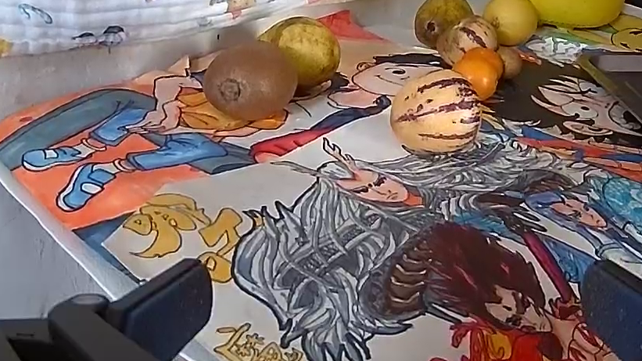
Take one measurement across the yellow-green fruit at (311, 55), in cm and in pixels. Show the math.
Physical span ≈ 5.4 cm
Opposite edges: (282, 19), (330, 78)
Span in the image = √((330 - 282)² + (78 - 19)²) = 76 px
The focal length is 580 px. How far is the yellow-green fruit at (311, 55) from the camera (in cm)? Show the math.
Distance from the camera = focal length × physical span / span in the image = 580 × 5.4 / 76 = 41.2 cm
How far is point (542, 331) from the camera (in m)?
0.197
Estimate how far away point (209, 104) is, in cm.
37.4
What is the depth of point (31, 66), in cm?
32.3
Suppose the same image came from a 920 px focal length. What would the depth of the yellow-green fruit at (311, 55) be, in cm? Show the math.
Distance from the camera = focal length × physical span / span in the image = 920 × 5.4 / 76 = 65.4 cm
